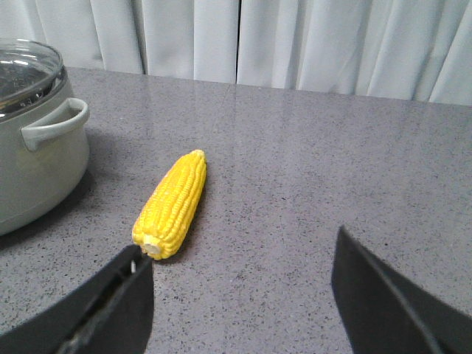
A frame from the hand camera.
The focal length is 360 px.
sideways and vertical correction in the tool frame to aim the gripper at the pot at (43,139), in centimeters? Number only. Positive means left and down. [+18.2, +2.4]
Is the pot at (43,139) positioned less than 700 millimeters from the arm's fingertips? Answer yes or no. Yes
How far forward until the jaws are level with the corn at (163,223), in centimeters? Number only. 20.9
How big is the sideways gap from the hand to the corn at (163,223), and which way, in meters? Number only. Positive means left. +0.072
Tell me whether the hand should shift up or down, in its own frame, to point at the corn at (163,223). down
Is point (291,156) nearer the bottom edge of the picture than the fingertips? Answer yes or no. No
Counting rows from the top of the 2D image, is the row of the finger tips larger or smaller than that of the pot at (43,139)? Larger
